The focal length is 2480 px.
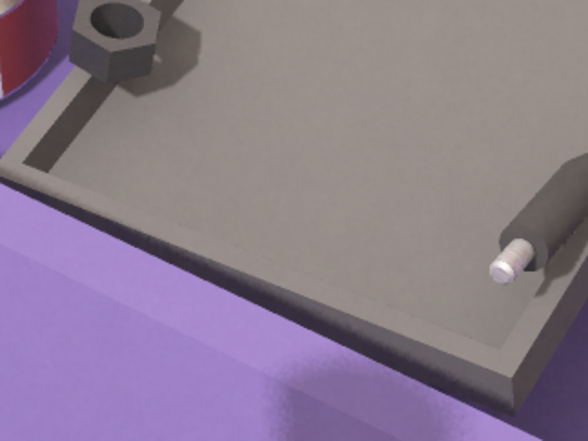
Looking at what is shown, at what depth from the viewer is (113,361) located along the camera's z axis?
0.448 metres

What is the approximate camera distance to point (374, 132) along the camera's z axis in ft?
1.862

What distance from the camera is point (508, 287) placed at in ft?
1.756

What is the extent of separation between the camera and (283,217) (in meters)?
0.554

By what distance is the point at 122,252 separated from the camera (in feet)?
1.465

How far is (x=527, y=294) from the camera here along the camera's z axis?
1.750 ft

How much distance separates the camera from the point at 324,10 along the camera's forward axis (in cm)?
59.4

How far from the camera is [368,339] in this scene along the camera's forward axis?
52.5cm
